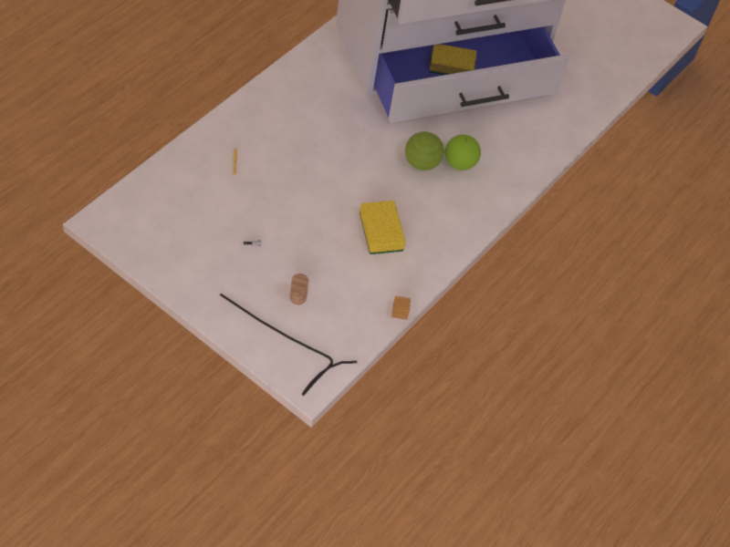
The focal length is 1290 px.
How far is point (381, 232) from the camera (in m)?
2.606
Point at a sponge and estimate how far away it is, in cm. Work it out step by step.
Pixel: (452, 59)
Endpoints: (431, 57), (475, 65)
Span in pixels = √((475 - 431)² + (65 - 57)²) = 45 px
Physical span ≈ 10.0 cm
Distance from the camera = focal length · physical span / span in pixels = 1290 · 10.0 / 45 = 286.7 cm
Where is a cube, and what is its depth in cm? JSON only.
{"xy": [401, 307], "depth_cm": 250.5}
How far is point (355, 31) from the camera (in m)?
2.849
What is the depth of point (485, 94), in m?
2.831
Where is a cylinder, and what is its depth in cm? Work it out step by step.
Pixel: (298, 289)
Endpoints: (297, 304), (301, 273)
Span in pixels = √((301 - 297)² + (304 - 273)²) = 31 px
Physical span ≈ 6.3 cm
Distance from the camera = focal length · physical span / span in pixels = 1290 · 6.3 / 31 = 262.2 cm
